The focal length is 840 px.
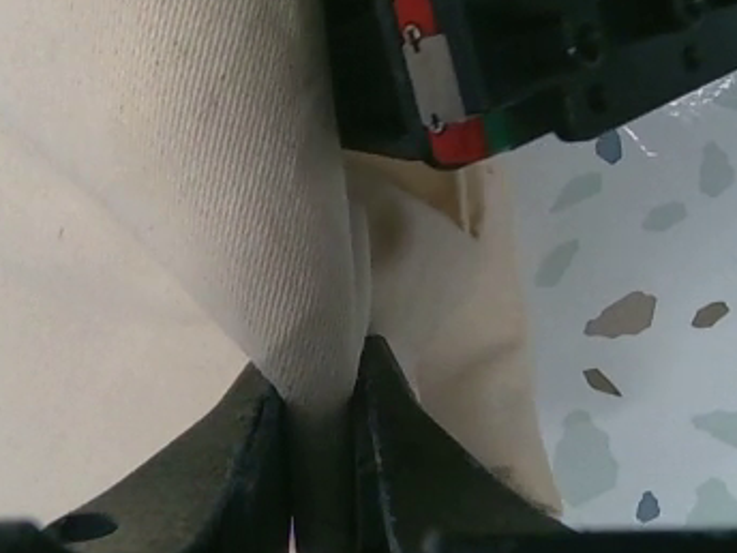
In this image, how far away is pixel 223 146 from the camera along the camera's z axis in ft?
0.397

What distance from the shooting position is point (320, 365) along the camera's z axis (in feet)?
0.418

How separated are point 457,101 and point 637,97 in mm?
22

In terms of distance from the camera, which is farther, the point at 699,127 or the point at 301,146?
the point at 699,127

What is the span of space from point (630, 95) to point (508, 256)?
13.1cm

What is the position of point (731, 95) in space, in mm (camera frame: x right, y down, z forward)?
(87, -44, 196)

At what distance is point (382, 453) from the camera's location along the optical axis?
94 mm

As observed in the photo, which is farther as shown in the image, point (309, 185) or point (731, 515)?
point (731, 515)

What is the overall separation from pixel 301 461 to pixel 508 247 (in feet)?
0.369

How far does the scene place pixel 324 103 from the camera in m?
0.124

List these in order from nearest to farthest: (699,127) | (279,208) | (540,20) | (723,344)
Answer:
(540,20) → (279,208) → (699,127) → (723,344)

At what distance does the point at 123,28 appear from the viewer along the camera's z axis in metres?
0.125

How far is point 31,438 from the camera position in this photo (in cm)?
26.6

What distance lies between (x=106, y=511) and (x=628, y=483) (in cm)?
20.8

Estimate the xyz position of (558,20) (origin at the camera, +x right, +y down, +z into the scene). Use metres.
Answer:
(0.019, -0.026, 0.082)

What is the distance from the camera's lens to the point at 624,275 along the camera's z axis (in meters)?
0.224

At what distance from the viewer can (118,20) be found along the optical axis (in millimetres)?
125

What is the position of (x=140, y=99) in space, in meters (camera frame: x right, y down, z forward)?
(-0.035, -0.027, 0.125)

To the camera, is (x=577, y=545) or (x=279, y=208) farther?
(x=279, y=208)

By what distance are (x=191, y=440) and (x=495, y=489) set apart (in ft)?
0.118

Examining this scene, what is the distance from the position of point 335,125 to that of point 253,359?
0.125 feet

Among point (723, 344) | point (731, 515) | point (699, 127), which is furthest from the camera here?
point (731, 515)

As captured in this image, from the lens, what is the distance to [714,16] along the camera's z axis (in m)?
0.103
